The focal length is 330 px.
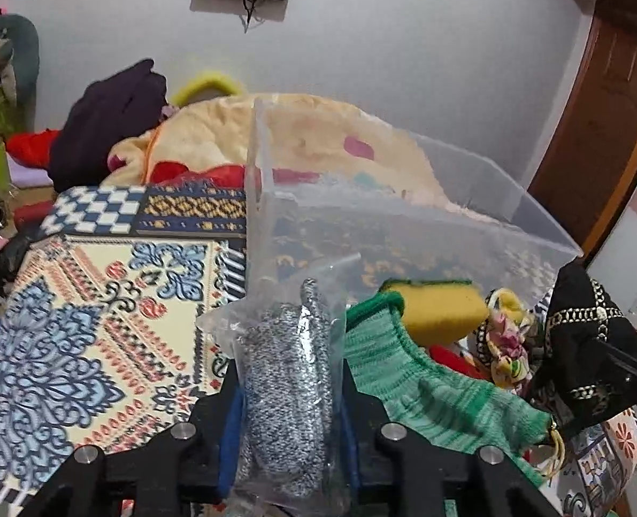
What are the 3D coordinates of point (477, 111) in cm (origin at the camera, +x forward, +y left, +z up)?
(167.6, -96.5, 89.5)

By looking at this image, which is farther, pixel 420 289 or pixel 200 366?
pixel 420 289

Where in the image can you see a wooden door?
(610, 101)

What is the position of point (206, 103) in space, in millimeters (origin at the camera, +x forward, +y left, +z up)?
(738, 275, 400)

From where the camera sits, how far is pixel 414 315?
0.165 meters

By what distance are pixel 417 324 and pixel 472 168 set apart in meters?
0.238

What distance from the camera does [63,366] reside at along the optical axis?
0.120 meters

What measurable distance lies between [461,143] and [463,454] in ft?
6.851

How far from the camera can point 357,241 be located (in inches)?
6.30

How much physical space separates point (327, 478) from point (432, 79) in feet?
6.106

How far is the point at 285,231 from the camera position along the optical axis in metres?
0.147

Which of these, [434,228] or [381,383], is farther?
[434,228]

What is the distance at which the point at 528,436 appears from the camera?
8.1cm

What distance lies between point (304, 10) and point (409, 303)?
1.520 metres

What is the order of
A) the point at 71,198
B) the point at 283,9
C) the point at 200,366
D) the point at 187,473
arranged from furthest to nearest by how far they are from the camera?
the point at 283,9, the point at 71,198, the point at 200,366, the point at 187,473

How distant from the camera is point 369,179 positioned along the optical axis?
1.022 ft

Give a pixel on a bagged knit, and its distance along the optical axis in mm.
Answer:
[284,395], 90 mm

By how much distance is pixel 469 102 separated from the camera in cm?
162.8

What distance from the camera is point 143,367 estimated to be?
13.6 cm
